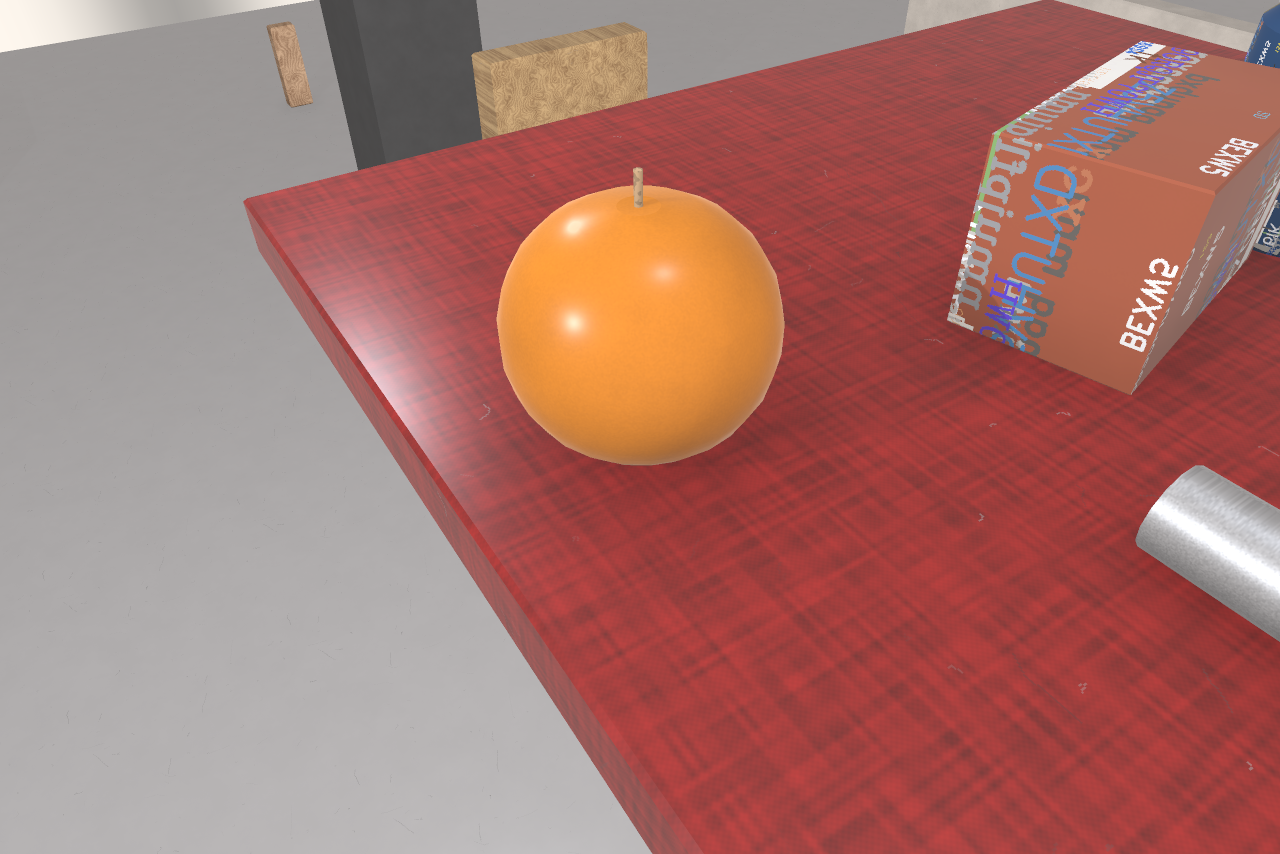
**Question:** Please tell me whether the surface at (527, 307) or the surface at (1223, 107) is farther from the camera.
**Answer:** surface at (1223, 107)

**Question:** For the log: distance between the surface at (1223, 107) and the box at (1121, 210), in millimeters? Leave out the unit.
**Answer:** 70

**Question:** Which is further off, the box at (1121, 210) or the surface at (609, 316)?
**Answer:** box at (1121, 210)

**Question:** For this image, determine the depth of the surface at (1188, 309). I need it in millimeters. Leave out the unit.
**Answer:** 309

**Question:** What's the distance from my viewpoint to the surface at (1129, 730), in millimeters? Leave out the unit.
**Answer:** 206

